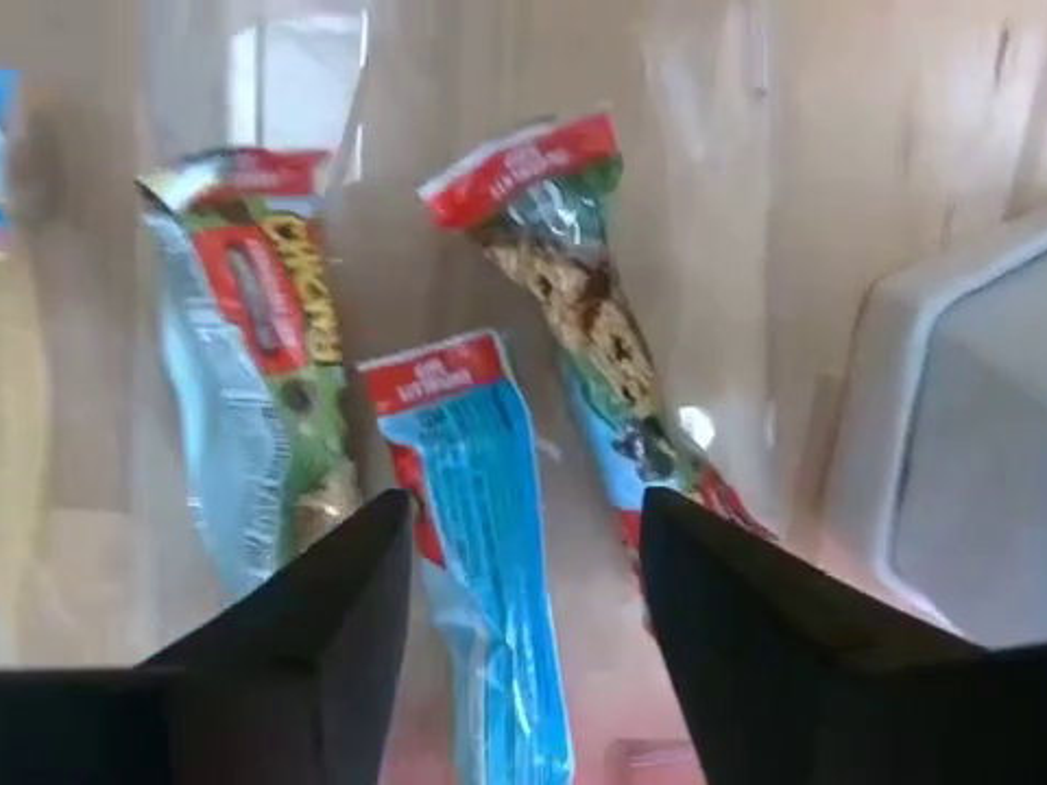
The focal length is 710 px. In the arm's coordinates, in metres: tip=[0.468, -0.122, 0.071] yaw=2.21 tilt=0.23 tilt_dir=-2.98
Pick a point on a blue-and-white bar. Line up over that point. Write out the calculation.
Blue-and-white bar: at (470, 544)
Where the gripper would land: (486, 449)
Gap right in the image ≈ -0.004 m
Gap up in the image ≈ -0.020 m
Image right, in the arm's axes = (cos(yaw), sin(yaw)) = (cos(2.21), sin(2.21)) = (-0.597, 0.803)
Image up, in the arm's axes = (-sin(yaw), cos(yaw)) = (-0.803, -0.597)
Move = gap right × image right + gap up × image up = -0.004 × (-0.597, 0.803) + (-0.020) × (-0.803, -0.597) = (0.018, 0.009) m
Target = tip + move = (0.468, -0.122) + (0.018, 0.009) = (0.486, -0.113) m
Length of the move = √(0.018² + 0.009²) = 0.02012 m
Lined up already (within 0.02 m)? 0.02012 ≥ 0.02, so no
